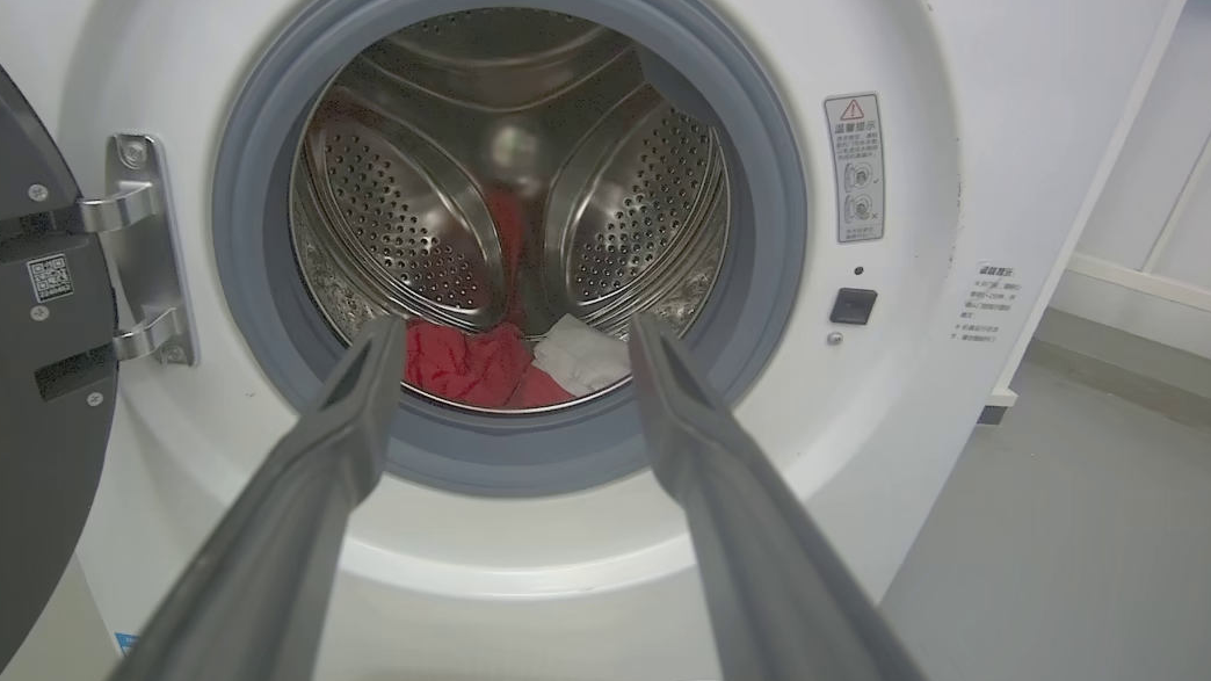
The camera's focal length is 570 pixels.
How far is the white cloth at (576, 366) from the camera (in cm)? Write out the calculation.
Real span ≈ 6.8 cm
Opposite edges: (561, 385), (603, 334)
Span in the image = sqrt((603 - 561)^2 + (385 - 334)^2) = 66 px
Depth = focal length * real span / span in the image = 570 * 6.8 / 66 = 58.7 cm
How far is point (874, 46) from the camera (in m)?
0.279
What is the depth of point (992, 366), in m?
0.337
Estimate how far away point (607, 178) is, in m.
0.721
